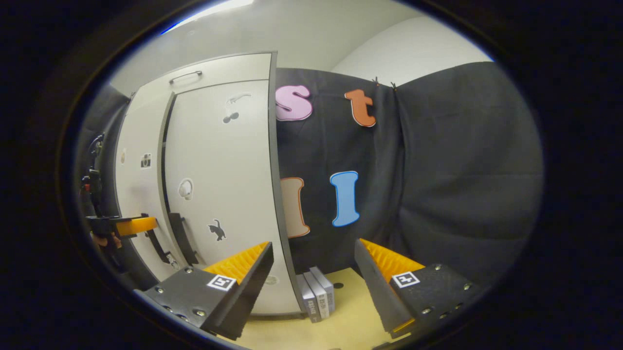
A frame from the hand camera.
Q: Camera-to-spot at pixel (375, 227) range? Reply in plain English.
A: Roughly 78.5 cm from the viewpoint.
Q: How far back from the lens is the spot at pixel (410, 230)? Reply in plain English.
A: I'd say 73.2 cm.
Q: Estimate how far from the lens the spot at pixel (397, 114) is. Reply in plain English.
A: I'd say 81.3 cm.
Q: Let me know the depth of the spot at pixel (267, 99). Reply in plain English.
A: Depth: 31.3 cm.
